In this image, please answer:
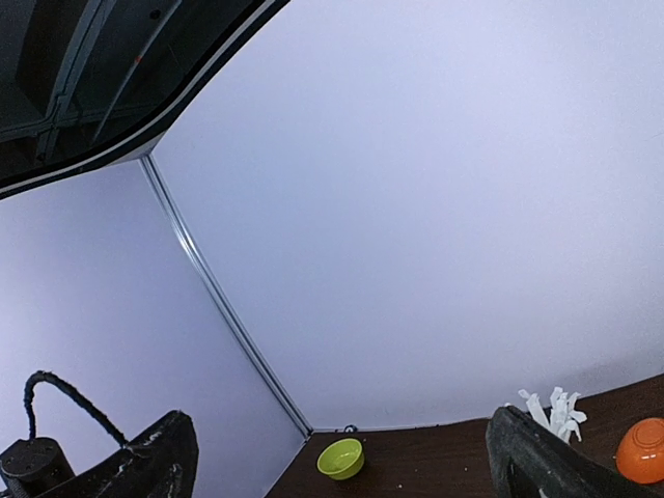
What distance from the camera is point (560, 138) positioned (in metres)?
0.449

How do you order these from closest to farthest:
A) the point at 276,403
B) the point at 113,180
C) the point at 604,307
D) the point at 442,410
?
the point at 604,307
the point at 442,410
the point at 113,180
the point at 276,403

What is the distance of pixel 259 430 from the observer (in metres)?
0.870

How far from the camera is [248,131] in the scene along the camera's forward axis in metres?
0.723

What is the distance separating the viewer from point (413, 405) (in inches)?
29.60

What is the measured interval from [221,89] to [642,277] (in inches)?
36.45

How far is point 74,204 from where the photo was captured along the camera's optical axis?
68.2 centimetres

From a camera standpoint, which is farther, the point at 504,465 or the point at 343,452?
the point at 343,452

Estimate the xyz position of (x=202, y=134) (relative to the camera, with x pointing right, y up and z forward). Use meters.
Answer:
(-0.329, 0.275, 0.792)

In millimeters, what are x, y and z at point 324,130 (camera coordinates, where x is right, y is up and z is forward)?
(-24, 218, 639)

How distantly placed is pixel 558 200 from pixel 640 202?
14.6 centimetres

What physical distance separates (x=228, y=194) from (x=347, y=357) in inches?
18.79

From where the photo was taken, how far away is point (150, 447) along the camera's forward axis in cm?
6.7

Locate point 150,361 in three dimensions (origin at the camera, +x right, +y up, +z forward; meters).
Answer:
(-0.436, -0.270, 0.717)

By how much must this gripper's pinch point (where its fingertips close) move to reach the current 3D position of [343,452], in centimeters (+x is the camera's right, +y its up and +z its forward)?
(1.5, -44.1, 65.4)

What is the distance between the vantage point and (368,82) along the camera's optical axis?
0.566 m

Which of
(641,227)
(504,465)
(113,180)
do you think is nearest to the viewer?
(504,465)

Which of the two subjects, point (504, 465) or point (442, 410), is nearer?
point (504, 465)

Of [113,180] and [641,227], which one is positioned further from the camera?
[113,180]

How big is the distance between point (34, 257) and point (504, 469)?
2.822ft

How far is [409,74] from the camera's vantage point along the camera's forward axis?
20.87 inches

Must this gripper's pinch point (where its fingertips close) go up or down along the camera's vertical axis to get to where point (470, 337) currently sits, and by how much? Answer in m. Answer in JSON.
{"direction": "down", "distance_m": 0.122}

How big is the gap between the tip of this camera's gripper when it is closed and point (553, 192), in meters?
0.536

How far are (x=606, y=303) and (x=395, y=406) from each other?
0.525 metres

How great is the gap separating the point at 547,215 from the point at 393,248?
285 millimetres

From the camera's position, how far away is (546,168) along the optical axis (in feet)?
1.562

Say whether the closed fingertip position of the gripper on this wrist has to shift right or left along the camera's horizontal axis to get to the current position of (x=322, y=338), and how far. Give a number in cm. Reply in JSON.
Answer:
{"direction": "left", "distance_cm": 3.7}
